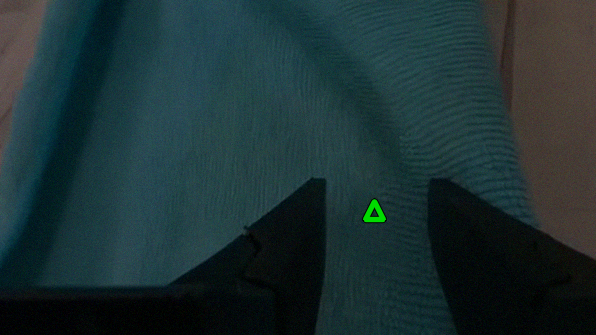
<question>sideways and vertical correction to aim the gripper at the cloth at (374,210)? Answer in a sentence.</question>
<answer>Move the gripper 0.0 inches left and 0.2 inches down.</answer>
